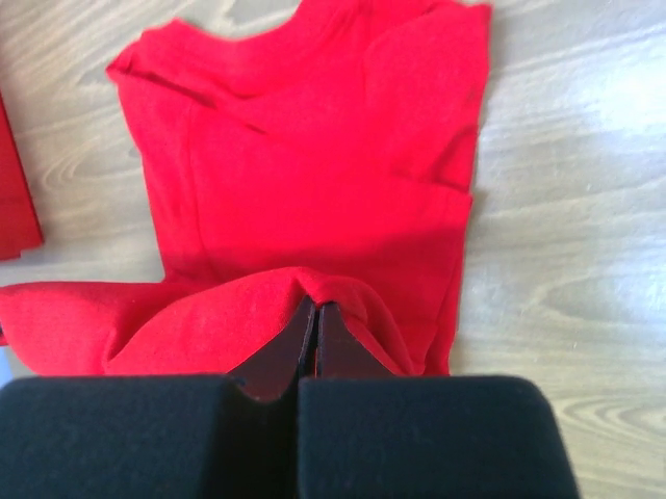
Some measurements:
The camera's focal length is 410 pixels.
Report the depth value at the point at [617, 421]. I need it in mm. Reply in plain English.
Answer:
The depth of the point at [617, 421] is 225 mm.
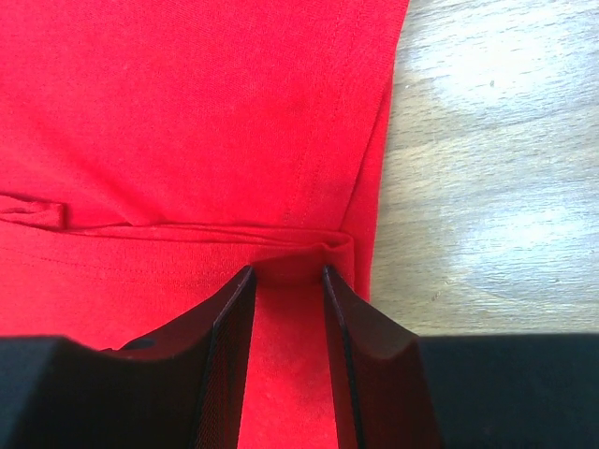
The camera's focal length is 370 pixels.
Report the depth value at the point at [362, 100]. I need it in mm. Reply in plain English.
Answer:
The depth of the point at [362, 100] is 130 mm.
